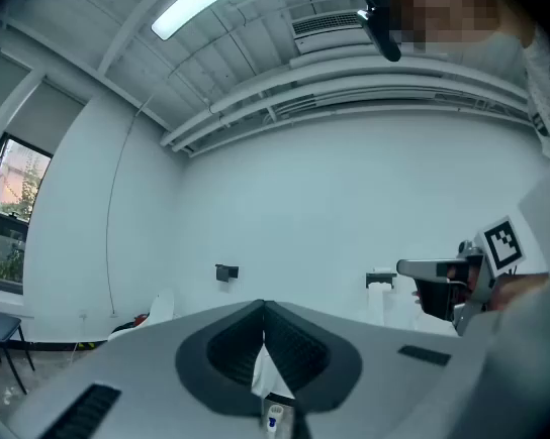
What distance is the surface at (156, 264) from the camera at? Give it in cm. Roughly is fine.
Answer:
That's 149 centimeters.
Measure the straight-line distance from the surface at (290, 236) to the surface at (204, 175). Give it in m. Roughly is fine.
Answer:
~1.39 meters
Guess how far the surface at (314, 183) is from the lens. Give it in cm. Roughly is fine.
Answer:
The camera is 122 centimeters from the surface at (314, 183).
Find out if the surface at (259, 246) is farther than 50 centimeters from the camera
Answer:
Yep.
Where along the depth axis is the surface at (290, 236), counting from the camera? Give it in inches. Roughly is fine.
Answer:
45 inches or so.
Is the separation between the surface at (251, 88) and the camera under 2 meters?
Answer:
Yep.
